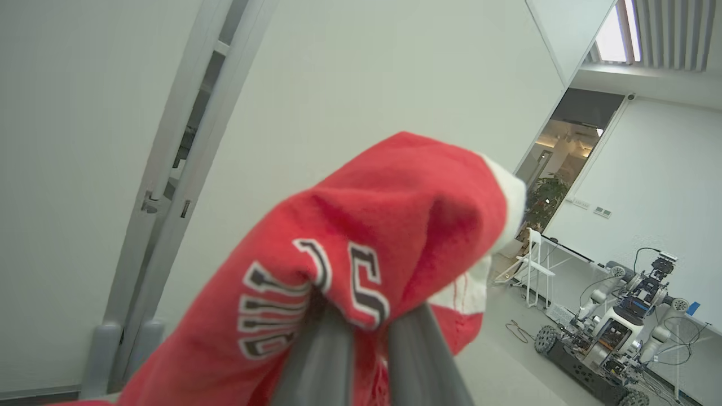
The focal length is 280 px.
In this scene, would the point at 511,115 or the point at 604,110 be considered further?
the point at 604,110

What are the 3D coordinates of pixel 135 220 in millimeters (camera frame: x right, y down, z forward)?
(-379, 30, 455)

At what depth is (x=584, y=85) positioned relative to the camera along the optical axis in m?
2.875

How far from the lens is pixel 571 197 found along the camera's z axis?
2.986m

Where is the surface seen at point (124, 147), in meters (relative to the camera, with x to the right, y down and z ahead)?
(-0.357, -0.083, 0.407)

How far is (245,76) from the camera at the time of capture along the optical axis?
45.3 centimetres

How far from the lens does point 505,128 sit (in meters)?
0.918

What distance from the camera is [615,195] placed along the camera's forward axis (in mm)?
2678

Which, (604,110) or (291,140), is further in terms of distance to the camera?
(604,110)

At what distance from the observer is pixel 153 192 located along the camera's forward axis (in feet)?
1.492

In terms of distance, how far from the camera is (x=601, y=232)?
9.005 ft

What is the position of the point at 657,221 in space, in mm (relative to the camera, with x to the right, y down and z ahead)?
(2717, 174, 2405)

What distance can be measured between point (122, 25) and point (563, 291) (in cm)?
387.3

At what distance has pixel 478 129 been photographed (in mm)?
841

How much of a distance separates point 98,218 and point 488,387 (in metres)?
0.856

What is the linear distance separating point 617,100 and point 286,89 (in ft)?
11.671

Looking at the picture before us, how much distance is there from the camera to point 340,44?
50.7 cm

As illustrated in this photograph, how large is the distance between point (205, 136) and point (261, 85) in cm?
12.9

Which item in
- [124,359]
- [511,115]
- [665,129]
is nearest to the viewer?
[124,359]

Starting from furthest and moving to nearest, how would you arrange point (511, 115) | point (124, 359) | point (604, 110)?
point (604, 110)
point (511, 115)
point (124, 359)

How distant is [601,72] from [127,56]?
11.711 ft

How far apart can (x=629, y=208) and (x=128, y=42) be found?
367.7 centimetres

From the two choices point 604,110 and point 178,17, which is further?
point 604,110
